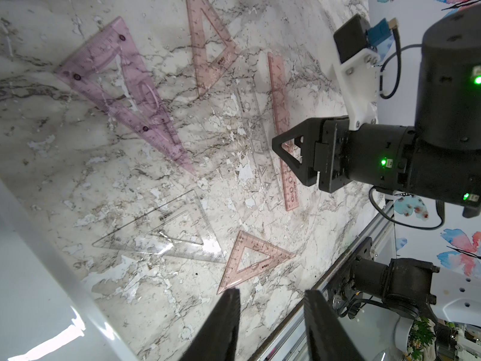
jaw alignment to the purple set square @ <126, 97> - 12.0 centimeters left and 7.3 centimeters up
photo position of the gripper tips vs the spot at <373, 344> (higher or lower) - higher
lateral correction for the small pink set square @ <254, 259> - 2.2 centimeters left
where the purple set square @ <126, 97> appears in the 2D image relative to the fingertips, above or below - above
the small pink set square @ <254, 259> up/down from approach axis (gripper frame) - 11.3 centimeters down
